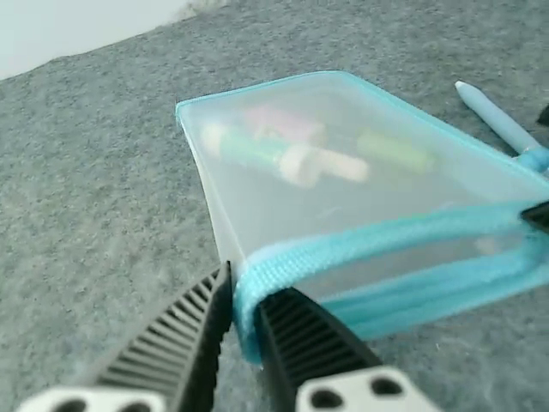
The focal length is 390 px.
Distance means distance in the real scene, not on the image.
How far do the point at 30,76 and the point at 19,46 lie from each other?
32 millimetres

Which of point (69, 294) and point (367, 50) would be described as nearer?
point (69, 294)

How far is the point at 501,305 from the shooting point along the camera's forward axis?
6.42 inches

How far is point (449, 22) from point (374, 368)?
299 mm

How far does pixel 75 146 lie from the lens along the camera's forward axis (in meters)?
0.286

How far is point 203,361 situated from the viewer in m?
0.087

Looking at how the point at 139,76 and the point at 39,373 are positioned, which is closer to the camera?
the point at 39,373

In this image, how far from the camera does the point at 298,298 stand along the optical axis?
10.6cm

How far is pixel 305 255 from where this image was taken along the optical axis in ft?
0.361

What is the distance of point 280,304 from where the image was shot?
104mm

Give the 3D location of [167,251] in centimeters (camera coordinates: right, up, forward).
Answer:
(-6.0, -2.5, 22.1)

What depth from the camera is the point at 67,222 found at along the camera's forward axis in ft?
0.805

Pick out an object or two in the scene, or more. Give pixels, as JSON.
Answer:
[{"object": "pouch", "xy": [343, 197]}]

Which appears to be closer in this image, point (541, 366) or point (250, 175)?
point (541, 366)

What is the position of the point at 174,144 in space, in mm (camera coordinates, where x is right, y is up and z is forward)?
(-68, 44, 269)

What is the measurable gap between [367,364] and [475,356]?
0.102m

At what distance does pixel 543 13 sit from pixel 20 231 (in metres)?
0.382

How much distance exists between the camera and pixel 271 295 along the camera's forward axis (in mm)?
108
